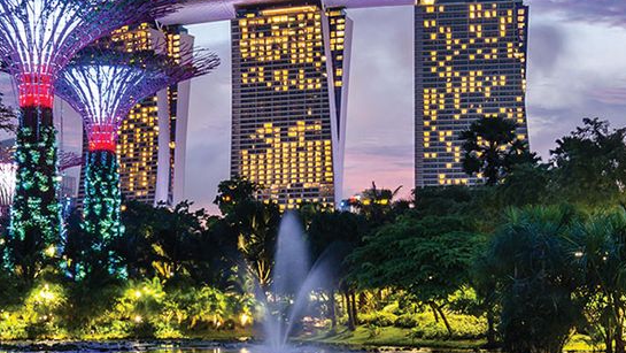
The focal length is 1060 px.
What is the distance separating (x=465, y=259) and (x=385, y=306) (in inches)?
559

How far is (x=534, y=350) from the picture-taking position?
81.3 feet

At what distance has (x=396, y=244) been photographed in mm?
41851

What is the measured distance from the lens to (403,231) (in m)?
42.8

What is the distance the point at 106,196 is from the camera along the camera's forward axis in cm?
5797

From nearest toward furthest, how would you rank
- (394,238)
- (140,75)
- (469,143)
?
(394,238), (140,75), (469,143)

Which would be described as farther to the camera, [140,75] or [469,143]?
[469,143]

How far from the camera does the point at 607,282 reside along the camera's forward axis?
24.2m

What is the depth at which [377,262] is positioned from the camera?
4337 centimetres

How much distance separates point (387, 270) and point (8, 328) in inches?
705

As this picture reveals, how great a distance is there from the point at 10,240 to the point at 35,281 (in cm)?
386

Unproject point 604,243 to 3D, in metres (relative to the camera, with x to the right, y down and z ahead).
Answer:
(6.60, 1.53, 24.32)

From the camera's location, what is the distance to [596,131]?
43.7 m

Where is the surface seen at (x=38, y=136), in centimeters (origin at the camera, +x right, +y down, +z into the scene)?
(-1266, -185, 4842)

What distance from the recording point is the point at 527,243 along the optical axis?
24399mm

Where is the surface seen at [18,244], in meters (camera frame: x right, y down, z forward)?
(-13.94, 3.20, 49.35)

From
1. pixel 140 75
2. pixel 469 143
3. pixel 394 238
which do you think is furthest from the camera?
pixel 469 143

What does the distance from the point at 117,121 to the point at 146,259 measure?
11320 millimetres

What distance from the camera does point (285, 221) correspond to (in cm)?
5973

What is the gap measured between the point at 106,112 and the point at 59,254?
7629 millimetres

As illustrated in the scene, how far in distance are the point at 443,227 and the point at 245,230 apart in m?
20.2

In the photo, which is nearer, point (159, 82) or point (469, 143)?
point (159, 82)
